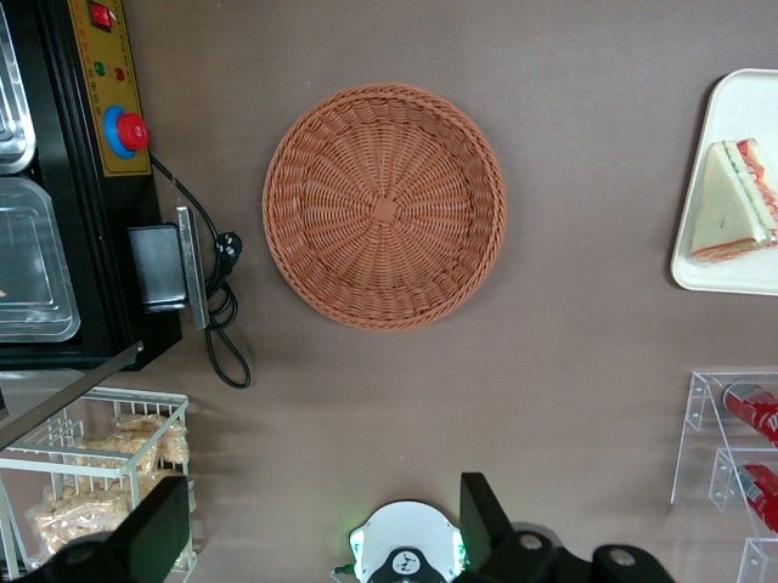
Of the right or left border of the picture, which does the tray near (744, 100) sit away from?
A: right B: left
B
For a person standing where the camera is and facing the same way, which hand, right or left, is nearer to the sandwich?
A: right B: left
A
